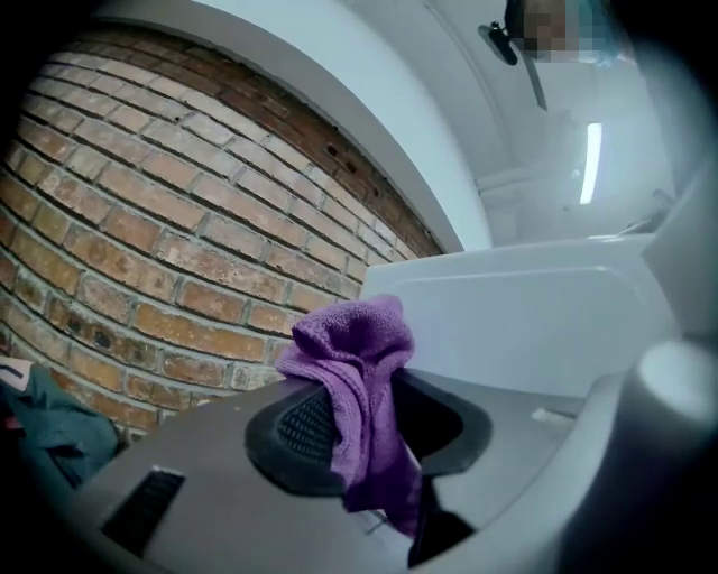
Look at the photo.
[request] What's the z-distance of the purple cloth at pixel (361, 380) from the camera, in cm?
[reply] 9.2 cm.
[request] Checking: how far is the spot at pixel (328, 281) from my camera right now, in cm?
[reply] 39.1 cm.
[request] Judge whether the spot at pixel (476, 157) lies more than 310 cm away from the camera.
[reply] Nope.
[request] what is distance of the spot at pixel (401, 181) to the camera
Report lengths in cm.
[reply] 52.0 cm.
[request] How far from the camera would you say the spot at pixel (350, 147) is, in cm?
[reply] 45.4 cm.
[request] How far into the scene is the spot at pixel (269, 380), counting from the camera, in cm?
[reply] 28.1 cm.
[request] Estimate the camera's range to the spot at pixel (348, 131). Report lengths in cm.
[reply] 38.8 cm.
